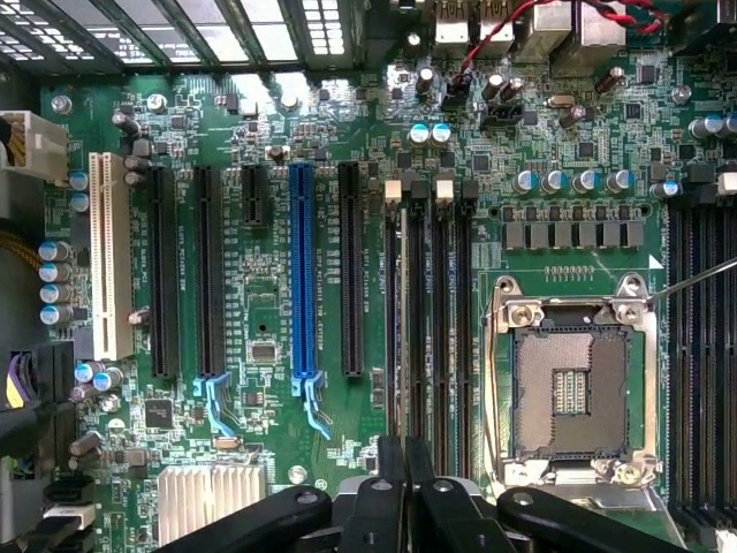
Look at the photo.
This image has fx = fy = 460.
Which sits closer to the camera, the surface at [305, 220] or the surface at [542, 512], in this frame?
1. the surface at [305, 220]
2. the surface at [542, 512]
2. the surface at [542, 512]
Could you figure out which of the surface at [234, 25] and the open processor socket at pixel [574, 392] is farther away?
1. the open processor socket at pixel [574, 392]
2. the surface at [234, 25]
1. the open processor socket at pixel [574, 392]
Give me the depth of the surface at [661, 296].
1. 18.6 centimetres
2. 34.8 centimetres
1. 18.6 centimetres
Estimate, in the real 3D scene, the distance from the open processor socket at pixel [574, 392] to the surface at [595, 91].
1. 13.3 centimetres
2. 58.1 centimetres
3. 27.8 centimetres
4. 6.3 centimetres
1. 13.3 centimetres
